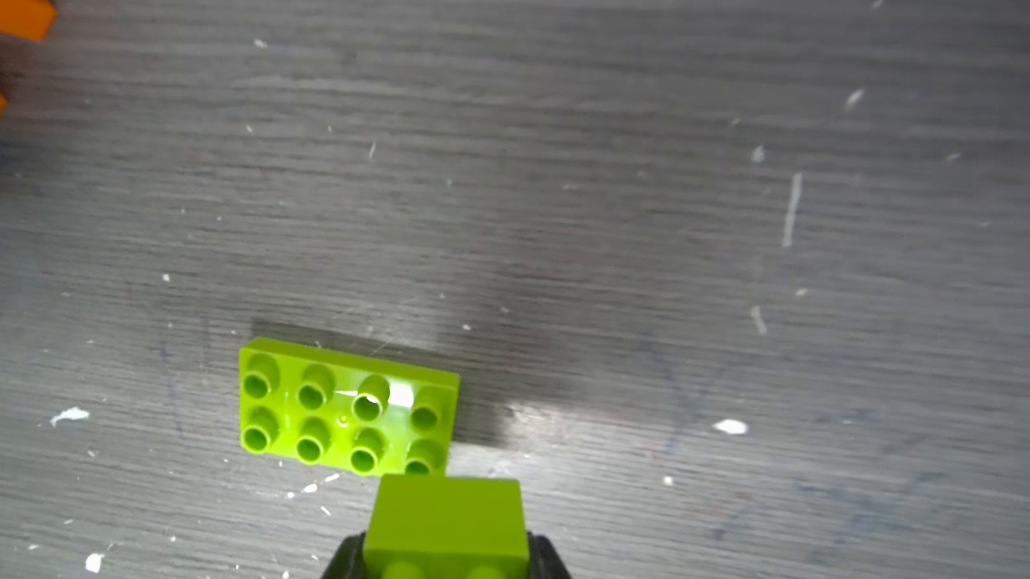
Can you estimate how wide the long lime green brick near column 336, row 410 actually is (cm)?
about 3.1 cm
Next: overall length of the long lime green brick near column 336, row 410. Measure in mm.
about 59 mm
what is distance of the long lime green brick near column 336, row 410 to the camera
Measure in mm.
about 120 mm
